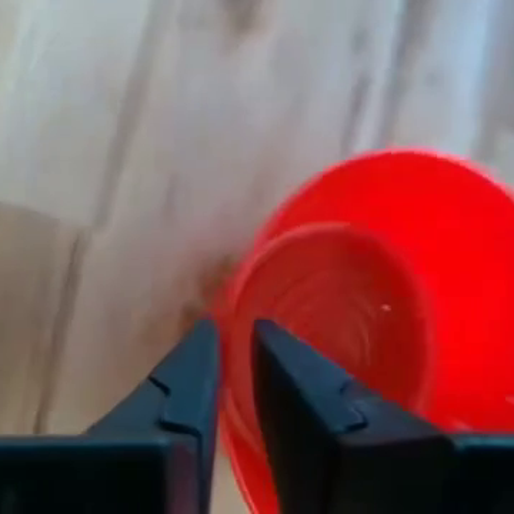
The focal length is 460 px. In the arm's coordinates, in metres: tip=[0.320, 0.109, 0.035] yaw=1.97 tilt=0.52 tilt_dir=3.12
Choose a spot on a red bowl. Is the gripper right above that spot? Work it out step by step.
Red bowl: pixel (403, 269)
Going straight down, the gripper lands at: (195, 330)
Offset right in the picture ≈ 0.064 m
Offset up in the picture ≈ 0.021 m
Picture right, in the arm's axes = (cos(yaw), sin(yaw)) = (cos(1.97), sin(1.97)) = (-0.389, 0.921)
Picture up, in the arm's axes = (-sin(yaw), cos(yaw)) = (-0.921, -0.389)
Move = offset right × picture right + offset up × picture up = 0.064 × (-0.389, 0.921) + 0.021 × (-0.921, -0.389) = (-0.044, 0.051) m
Goal = tip + move = (0.320, 0.109) + (-0.044, 0.051) = (0.276, 0.160) m
Length of the move = √((-0.044)² + 0.051²) = 0.067 m
Lined up (within 0.02 m)? 0.067 ≥ 0.02, so no
